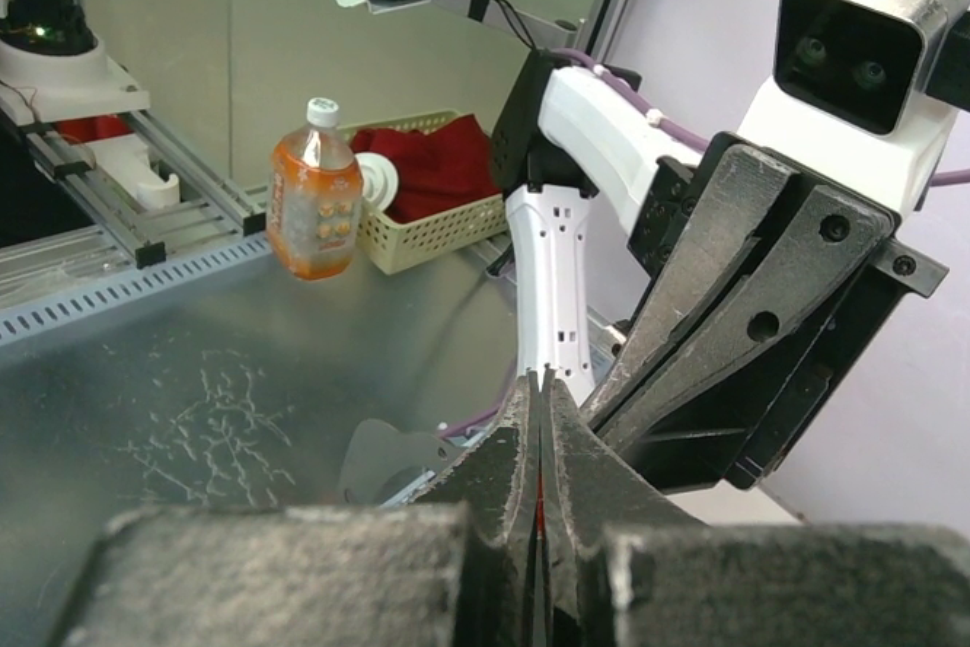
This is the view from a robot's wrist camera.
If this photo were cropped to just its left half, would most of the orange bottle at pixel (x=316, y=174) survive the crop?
yes
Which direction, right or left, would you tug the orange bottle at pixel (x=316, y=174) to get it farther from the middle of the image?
left
